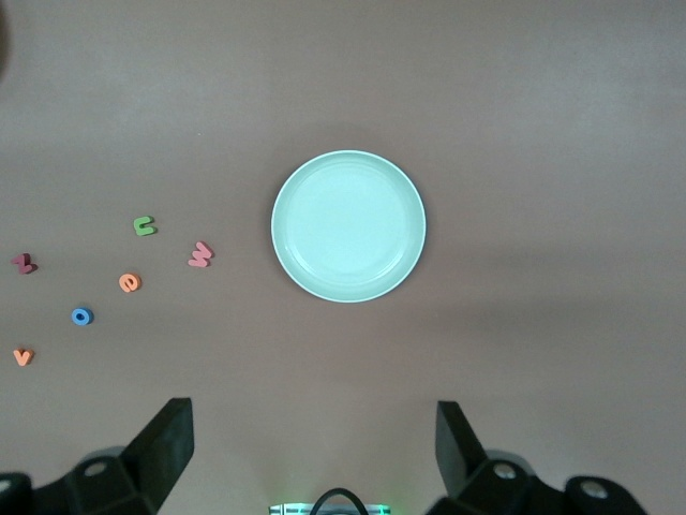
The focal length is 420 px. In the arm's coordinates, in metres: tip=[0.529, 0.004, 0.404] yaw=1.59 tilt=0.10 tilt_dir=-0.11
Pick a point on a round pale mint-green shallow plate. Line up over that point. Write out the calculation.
Round pale mint-green shallow plate: at (348, 220)
Going straight down, the gripper lands at: (338, 239)
Gap right in the picture ≈ 0.015 m
Gap up in the picture ≈ 0.025 m
Picture right, in the arm's axes = (cos(yaw), sin(yaw)) = (cos(1.59), sin(1.59)) = (-0.019, 1.000)
Picture up, in the arm's axes = (-sin(yaw), cos(yaw)) = (-1.000, -0.019)
Move = gap right × picture right + gap up × picture up = 0.015 × (-0.019, 1.000) + 0.025 × (-1.000, -0.019) = (-0.025, 0.015) m
Goal = tip + move = (0.529, 0.004) + (-0.025, 0.015) = (0.504, 0.019) m
Distance to move = √((-0.025)² + 0.015²) = 0.029 m
Lined up before the move (within 0.02 m)? 0.029 ≥ 0.02, so no
